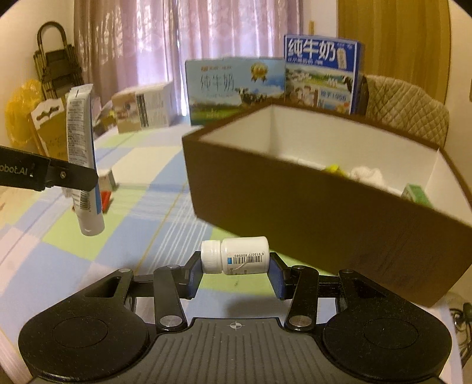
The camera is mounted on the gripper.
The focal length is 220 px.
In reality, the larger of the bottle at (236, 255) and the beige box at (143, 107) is the beige box.
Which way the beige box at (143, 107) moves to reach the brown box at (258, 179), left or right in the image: right.
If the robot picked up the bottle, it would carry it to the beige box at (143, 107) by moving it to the left in the frame.
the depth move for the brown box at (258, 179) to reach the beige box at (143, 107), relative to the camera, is farther
